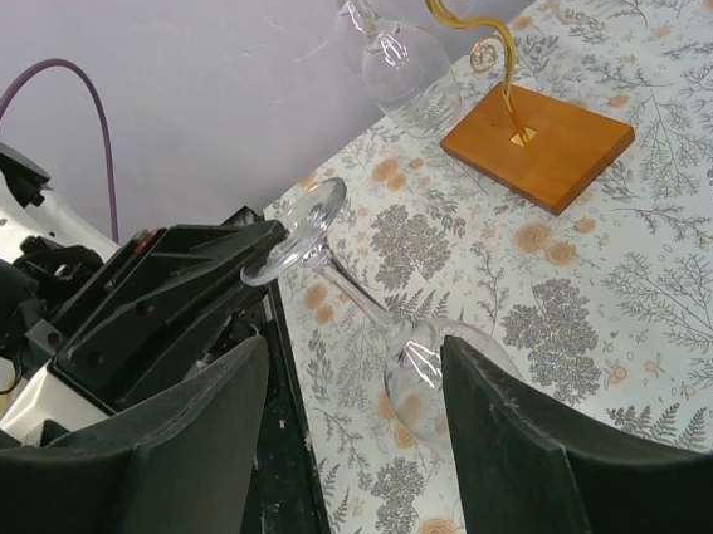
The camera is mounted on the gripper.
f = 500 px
(1) Is pixel <147, 508> or is pixel <8, 165> the farther one from the camera? Format: JSON
Solution: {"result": "pixel <8, 165>"}
(2) how far away is pixel <423, 396> from the camera in this shot
[cm] Roughly is fine. Format: JSON
Solution: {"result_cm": 28}
(3) Work out how far pixel <357, 386> is from the camera's viewpoint. [cm] Roughly is fine. Format: JSON
Solution: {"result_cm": 58}
